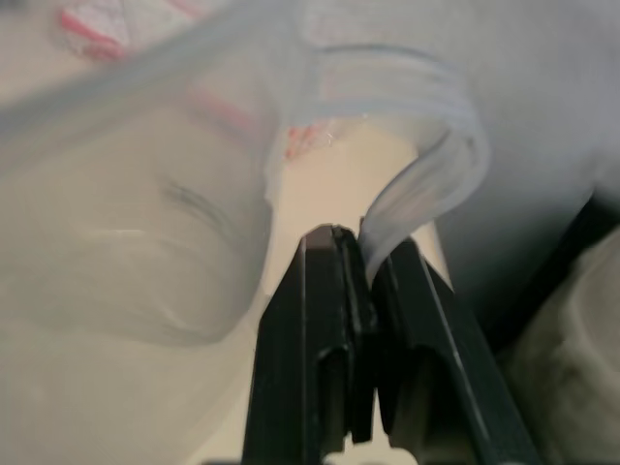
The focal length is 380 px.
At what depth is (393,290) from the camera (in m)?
0.06

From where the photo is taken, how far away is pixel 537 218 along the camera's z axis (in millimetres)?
782

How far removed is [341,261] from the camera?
0.07 m

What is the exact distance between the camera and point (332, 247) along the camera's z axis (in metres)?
0.07

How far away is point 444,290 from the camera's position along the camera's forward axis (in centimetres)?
6.3

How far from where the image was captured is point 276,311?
63 mm

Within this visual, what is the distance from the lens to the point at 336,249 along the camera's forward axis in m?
0.07

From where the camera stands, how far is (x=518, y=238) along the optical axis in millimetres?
801
